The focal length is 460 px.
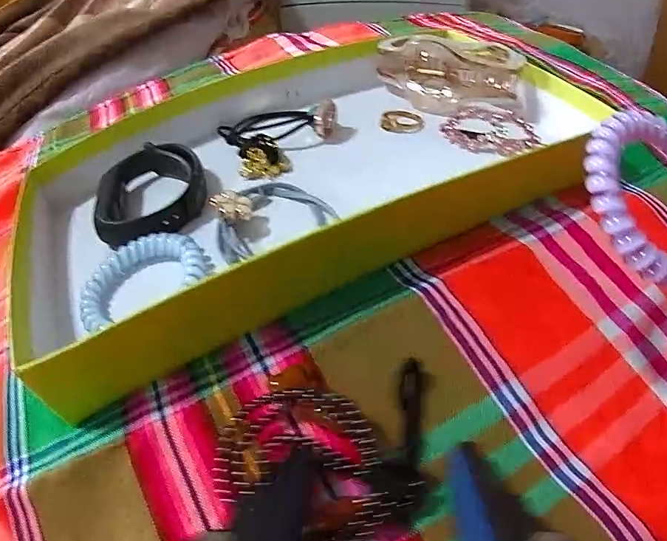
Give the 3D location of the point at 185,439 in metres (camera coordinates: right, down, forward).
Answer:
(-0.046, 0.050, 0.126)

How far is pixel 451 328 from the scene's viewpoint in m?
0.14

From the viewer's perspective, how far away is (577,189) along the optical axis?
7.77 inches

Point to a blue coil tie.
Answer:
(140, 274)

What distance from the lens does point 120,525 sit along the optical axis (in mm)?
108

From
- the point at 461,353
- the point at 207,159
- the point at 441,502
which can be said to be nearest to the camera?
the point at 441,502

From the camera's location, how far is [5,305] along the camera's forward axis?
179 mm

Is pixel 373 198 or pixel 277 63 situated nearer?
pixel 373 198

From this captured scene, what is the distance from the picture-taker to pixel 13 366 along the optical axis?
0.368 ft

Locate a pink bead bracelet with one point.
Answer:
(488,130)

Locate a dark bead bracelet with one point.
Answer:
(310, 460)

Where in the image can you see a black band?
(148, 194)

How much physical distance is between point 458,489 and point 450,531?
0.02 m

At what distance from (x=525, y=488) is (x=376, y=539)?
0.04m

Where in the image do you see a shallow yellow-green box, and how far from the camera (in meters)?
(310,290), 0.155 meters

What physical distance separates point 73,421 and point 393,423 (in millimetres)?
109

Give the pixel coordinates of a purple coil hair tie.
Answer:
(642, 200)

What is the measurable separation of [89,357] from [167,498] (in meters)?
0.05

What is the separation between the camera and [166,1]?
2.099 feet

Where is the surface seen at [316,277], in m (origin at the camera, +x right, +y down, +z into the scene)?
(-0.006, 0.002, 0.151)

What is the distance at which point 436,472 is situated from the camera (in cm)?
11.4

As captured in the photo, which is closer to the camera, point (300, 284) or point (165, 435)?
point (165, 435)

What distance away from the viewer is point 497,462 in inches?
4.51
